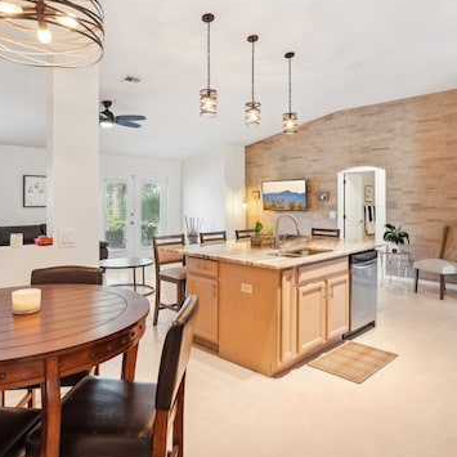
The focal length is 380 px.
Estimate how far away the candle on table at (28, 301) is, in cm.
161.7
